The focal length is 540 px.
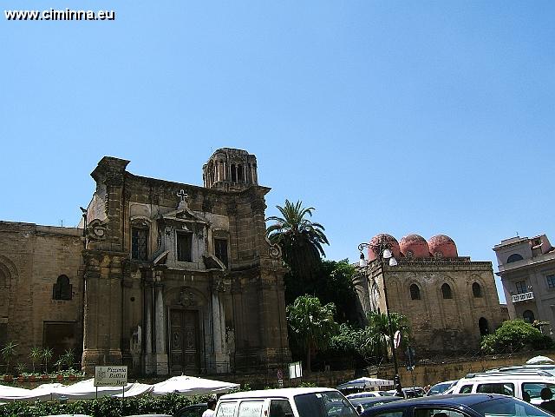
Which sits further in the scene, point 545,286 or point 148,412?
point 545,286

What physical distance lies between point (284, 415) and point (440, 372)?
1274 inches

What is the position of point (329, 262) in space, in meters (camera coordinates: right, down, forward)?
(4.74, 4.98, 49.38)

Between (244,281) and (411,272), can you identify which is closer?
(244,281)

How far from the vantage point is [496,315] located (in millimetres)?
48531

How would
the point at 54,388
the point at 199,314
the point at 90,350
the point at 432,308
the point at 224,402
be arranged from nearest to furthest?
the point at 224,402 < the point at 54,388 < the point at 90,350 < the point at 199,314 < the point at 432,308

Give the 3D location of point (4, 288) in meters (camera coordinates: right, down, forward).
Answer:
(-15.10, 4.44, 29.77)

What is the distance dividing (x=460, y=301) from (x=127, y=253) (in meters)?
32.3

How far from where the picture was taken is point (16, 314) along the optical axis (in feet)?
96.1

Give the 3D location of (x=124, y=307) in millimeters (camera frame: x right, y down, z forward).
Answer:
(-7284, 4725, 25594)

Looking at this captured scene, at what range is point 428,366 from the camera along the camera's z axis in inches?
1435

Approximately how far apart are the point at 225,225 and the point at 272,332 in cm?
661

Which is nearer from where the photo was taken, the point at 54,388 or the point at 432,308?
the point at 54,388

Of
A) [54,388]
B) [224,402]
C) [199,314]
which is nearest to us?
[224,402]

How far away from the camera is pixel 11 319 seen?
1143 inches

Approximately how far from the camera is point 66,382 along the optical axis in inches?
859

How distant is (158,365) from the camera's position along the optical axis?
82.4 feet

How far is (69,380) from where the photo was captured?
22.1 metres

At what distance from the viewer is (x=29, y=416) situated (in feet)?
54.6

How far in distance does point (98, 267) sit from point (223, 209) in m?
8.31

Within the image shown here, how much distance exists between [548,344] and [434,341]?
8682 millimetres

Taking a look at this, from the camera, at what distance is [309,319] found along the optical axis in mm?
34031

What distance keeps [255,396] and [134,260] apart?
19621 millimetres
